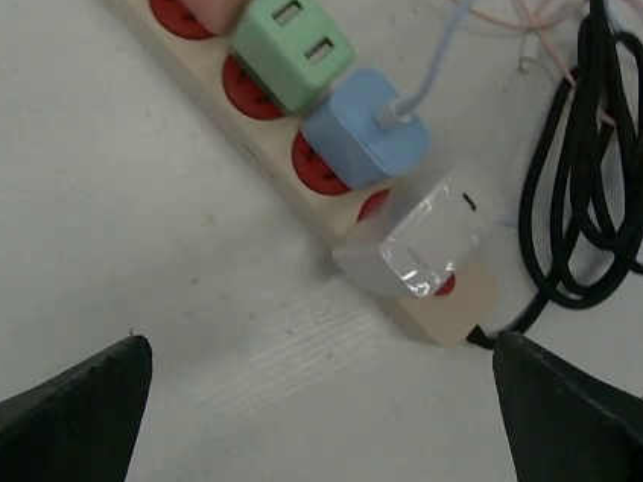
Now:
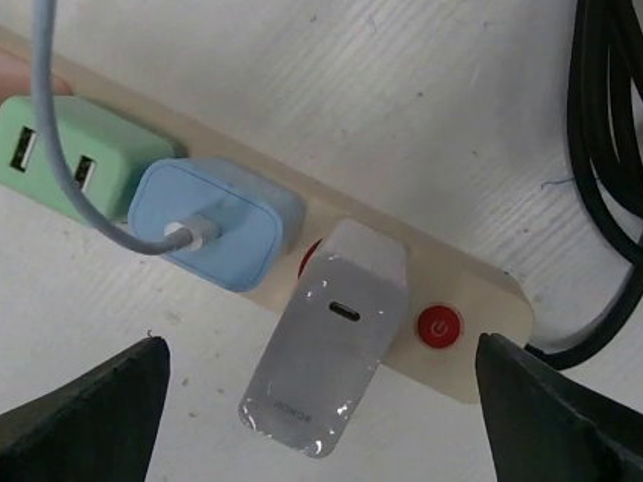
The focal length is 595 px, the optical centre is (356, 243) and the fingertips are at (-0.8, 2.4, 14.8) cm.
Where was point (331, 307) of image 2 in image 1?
[463, 196]
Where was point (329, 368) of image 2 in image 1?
[450, 235]
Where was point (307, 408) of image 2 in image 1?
[427, 258]
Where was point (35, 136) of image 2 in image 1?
[297, 9]
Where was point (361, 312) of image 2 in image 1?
[477, 206]
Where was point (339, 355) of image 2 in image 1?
[459, 229]
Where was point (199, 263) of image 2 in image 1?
[370, 144]
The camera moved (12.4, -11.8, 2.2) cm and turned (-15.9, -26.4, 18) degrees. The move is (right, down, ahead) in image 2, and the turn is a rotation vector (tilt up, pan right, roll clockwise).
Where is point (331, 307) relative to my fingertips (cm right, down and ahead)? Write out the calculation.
In image 1: (463, 196)
Lens distortion: small
Without the rotation = (463, 196) rotated by (15.9, 26.4, -18) degrees = (759, -105)
Disparity in x = 759 − 331 = 428 px
Pixels from centre = 759 − 356 = 403 px
Depth = (focal length × move right − pixels from centre × move ahead) / disparity = (595 × 12.4 − 403 × 2.2) / 428 = (7378 − 886.6) / 428 = 6491.4 / 428 = 15.2 cm
Right of the camera = (x − centre x) × depth / focal length = (331 − 356) × 15.2 / 595 = -0.6 cm
Down from the camera = (y − centre y) × depth / focal length = (307 − 243) × 15.2 / 595 = 1.6 cm
From the fingertips = (right, down, depth) − fingertips = (-0.6, 1.6, 15.2) − (-0.8, 2.4, 14.8) = (0.2, -0.8, 0.4) cm
Is that point where the fingertips would close? maybe
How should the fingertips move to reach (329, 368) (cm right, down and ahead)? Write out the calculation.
In image 1: (450, 235)
Lens distortion: small
Without the rotation = (450, 235) rotated by (15.9, 26.4, -18) degrees = (750, -45)
Disparity in x = 750 − 329 = 421 px
Pixels from centre = 750 − 356 = 394 px
Depth = (focal length × move right − pixels from centre × move ahead) / disparity = (595 × 12.4 − 394 × 2.2) / 421 = (7378 − 866.8) / 421 = 6511.2 / 421 = 15.5 cm
Right of the camera = (x − centre x) × depth / focal length = (329 − 356) × 15.5 / 595 = -0.7 cm
Down from the camera = (y − centre y) × depth / focal length = (368 − 243) × 15.5 / 595 = 3.3 cm
From the fingertips = (right, down, depth) − fingertips = (-0.7, 3.3, 15.5) − (-0.8, 2.4, 14.8) = (0.1, 0.9, 0.7) cm
Is that point where the fingertips would close? maybe
